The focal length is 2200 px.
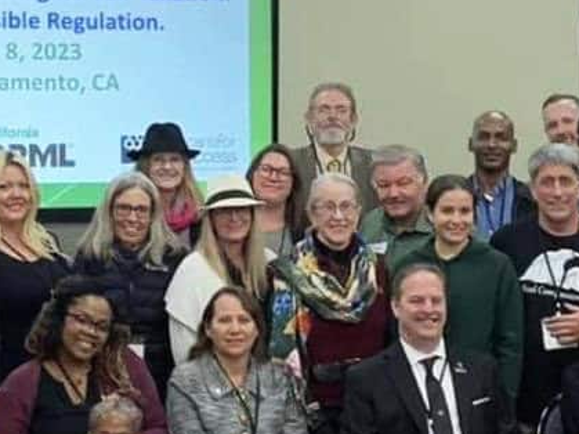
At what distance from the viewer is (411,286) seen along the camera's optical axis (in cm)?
491

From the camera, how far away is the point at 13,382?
4.92 metres

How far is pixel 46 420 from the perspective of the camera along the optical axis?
4920mm

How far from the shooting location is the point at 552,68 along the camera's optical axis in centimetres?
825

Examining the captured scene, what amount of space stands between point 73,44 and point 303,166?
1.50 metres

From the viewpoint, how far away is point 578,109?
683 centimetres

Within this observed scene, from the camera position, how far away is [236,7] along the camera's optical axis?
26.2 ft

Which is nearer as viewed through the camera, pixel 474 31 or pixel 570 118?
pixel 570 118

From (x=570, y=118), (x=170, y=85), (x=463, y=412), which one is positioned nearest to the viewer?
(x=463, y=412)

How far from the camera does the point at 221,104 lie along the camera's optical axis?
800 cm

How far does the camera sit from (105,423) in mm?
4678

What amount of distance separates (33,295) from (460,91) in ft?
10.8

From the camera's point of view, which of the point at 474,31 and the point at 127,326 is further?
the point at 474,31

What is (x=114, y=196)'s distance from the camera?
5.25 metres

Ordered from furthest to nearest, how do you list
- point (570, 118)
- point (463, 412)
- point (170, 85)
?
point (170, 85)
point (570, 118)
point (463, 412)

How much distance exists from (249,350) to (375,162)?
0.89m

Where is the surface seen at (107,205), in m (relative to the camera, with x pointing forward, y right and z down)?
(5.26, -0.44, -0.03)

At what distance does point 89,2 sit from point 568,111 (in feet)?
6.46

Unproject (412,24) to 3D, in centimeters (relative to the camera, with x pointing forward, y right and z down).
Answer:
(815, 45, -71)

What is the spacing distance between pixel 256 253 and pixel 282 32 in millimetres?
2932

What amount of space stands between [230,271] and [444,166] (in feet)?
10.3

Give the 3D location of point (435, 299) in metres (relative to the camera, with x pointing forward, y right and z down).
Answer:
(4.90, 0.33, 0.18)

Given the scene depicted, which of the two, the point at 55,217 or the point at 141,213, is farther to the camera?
the point at 55,217
